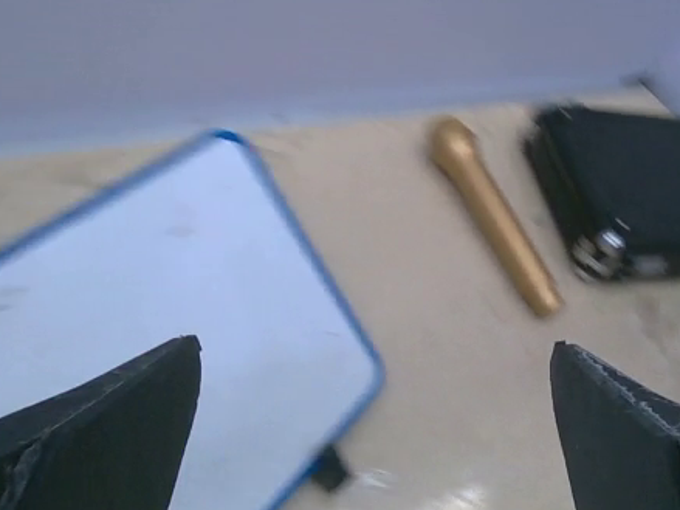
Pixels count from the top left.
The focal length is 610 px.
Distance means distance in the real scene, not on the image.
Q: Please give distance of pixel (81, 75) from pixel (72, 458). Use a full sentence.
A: The 3D distance between pixel (81, 75) and pixel (72, 458) comes to 20.0 inches.
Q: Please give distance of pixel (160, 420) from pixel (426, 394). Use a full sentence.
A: The 3D distance between pixel (160, 420) and pixel (426, 394) comes to 14.6 inches.
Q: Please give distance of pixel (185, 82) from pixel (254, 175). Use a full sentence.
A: The 3D distance between pixel (185, 82) and pixel (254, 175) comes to 9.0 inches.
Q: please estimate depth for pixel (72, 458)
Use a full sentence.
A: From the viewpoint of this photo, pixel (72, 458) is 3.7 inches away.
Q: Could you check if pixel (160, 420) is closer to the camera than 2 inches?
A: no
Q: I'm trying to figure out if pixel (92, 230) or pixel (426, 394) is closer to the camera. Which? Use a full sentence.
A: Between pixel (92, 230) and pixel (426, 394), the one closer to the camera is pixel (92, 230).
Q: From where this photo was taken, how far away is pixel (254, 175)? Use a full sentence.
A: The z-distance from the camera to pixel (254, 175) is 15.6 inches.
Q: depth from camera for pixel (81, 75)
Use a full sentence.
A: The camera sees pixel (81, 75) at a depth of 21.0 inches.
